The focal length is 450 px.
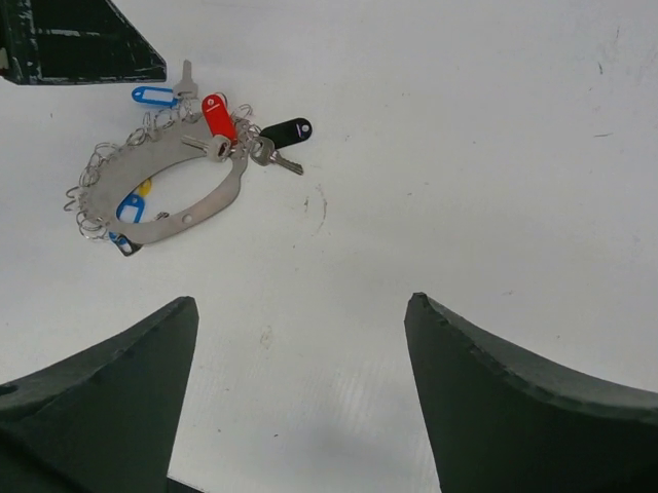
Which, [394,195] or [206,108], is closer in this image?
[394,195]

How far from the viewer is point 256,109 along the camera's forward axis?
0.425m

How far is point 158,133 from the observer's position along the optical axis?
42.8cm

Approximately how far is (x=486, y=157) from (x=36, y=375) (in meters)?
0.360

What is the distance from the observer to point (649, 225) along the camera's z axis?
0.334m

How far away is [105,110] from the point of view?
453mm

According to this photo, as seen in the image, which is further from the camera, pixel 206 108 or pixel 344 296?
pixel 206 108

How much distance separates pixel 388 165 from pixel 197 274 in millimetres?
186

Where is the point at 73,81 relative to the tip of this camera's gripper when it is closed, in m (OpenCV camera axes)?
(-0.123, -0.105, 0.073)

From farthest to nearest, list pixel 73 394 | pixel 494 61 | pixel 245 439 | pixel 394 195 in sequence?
pixel 494 61 → pixel 394 195 → pixel 245 439 → pixel 73 394

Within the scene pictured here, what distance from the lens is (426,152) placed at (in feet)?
1.256

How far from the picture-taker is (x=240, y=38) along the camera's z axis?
18.23 inches

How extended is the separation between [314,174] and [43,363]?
0.282 meters

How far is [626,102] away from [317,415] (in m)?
0.351

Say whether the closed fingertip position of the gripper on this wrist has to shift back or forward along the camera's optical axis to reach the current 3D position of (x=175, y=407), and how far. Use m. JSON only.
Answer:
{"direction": "back", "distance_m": 0.028}

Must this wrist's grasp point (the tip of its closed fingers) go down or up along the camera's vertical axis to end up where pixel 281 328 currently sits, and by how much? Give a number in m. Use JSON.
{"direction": "down", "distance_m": 0.044}

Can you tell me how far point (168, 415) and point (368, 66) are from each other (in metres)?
0.388

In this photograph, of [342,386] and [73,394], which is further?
[342,386]

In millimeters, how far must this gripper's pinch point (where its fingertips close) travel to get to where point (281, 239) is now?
225

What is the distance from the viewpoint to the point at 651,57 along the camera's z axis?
386mm

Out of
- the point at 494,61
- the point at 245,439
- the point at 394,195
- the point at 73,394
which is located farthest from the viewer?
the point at 494,61

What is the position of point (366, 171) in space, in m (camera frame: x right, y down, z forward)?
(0.032, -0.065, 0.384)

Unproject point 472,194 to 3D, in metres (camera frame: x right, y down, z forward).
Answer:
(0.114, -0.042, 0.363)

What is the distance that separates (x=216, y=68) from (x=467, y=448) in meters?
0.447

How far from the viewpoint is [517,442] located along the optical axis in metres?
0.074

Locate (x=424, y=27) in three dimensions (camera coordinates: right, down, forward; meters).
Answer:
(0.091, -0.213, 0.435)

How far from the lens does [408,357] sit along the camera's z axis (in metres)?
0.322
